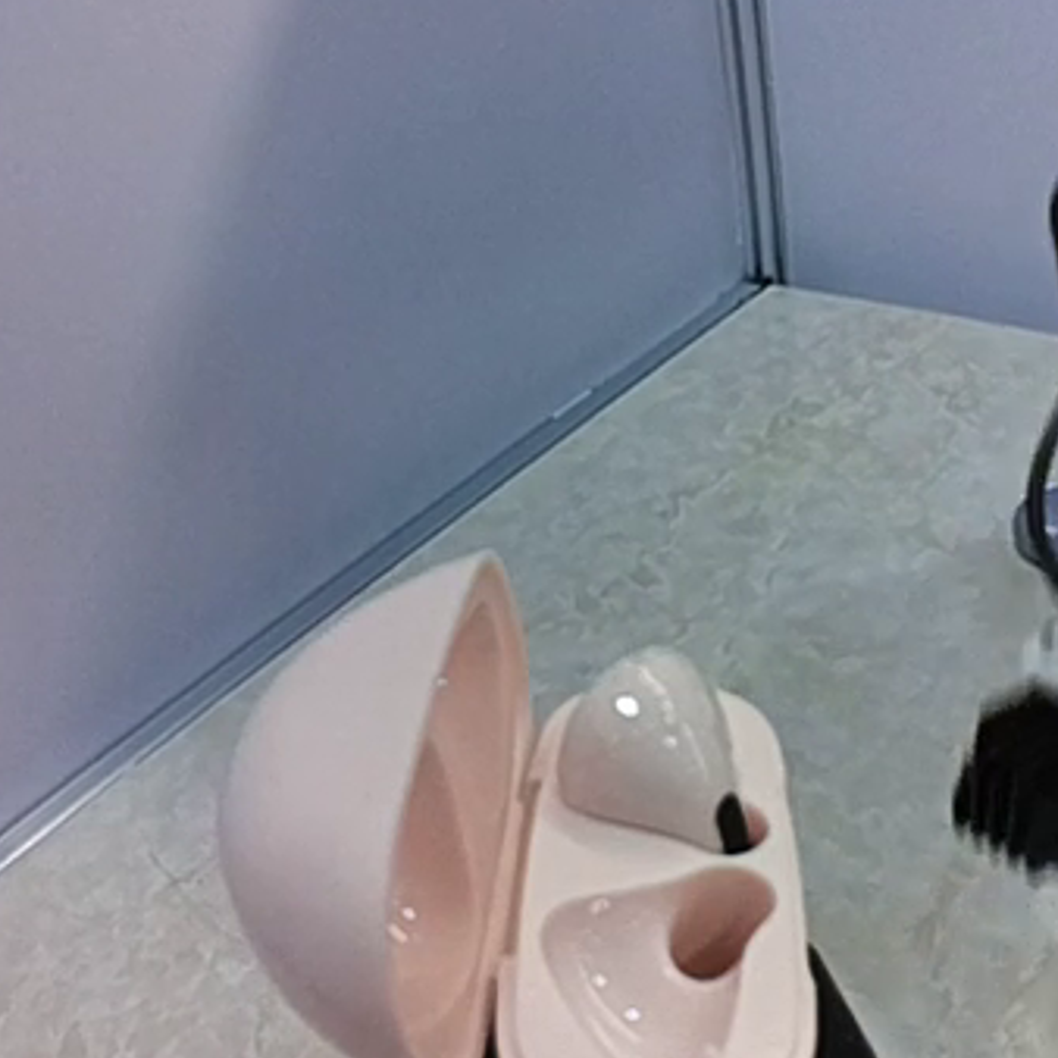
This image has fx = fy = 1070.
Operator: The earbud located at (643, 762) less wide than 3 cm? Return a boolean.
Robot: True
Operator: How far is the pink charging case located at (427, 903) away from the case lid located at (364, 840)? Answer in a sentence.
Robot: A straight line from the pink charging case located at (427, 903) to the case lid located at (364, 840) would be 1 cm long.
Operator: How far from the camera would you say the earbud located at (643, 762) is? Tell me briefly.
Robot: The depth of the earbud located at (643, 762) is 8 cm.
